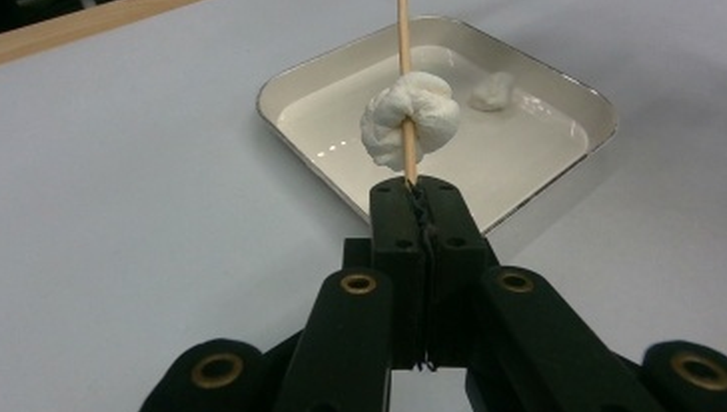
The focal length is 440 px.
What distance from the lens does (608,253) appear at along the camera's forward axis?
0.189 meters

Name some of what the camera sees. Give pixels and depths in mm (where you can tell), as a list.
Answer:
- wooden skewer [402,21]
- white tray [346,65]: 270 mm

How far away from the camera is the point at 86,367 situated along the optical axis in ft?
0.539

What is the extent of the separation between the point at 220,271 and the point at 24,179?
0.130 meters

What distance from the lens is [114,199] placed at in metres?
0.218

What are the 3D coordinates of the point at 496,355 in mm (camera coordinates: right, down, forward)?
(20, 23, 66)

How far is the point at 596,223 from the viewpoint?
0.199 metres

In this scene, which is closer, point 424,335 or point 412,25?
point 424,335

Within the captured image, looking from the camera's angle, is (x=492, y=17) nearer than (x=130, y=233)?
No

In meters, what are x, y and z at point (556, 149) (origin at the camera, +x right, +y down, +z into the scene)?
(0.103, -0.030, 0.229)

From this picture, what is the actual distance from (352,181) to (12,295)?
0.510 ft

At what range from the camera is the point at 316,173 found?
0.201 m

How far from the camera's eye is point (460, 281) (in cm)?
7.8

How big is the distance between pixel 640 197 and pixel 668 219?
16mm

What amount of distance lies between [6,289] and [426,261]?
0.197 m

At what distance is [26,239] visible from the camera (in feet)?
0.668

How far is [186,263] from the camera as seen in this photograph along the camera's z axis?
192mm

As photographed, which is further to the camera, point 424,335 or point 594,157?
point 594,157
